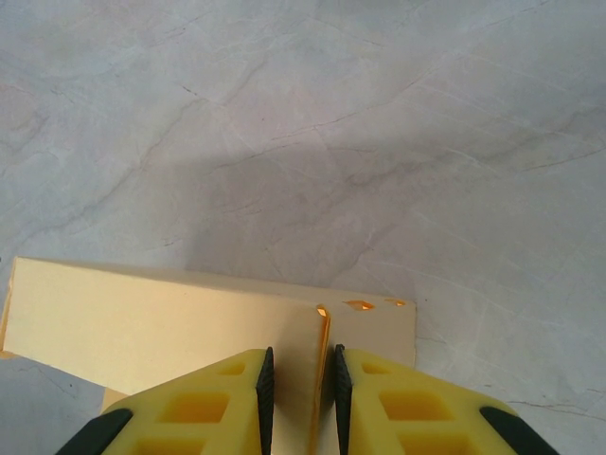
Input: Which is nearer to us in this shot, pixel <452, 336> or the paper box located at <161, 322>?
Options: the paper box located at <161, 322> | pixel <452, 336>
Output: the paper box located at <161, 322>
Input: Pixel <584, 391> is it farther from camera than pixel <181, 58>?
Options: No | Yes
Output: No
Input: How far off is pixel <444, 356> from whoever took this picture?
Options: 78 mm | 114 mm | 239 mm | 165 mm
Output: 165 mm
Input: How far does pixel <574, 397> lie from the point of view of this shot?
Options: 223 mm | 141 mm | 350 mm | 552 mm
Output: 141 mm
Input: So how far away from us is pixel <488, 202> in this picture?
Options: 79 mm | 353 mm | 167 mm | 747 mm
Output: 167 mm
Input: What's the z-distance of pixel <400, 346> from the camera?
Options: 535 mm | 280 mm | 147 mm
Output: 147 mm
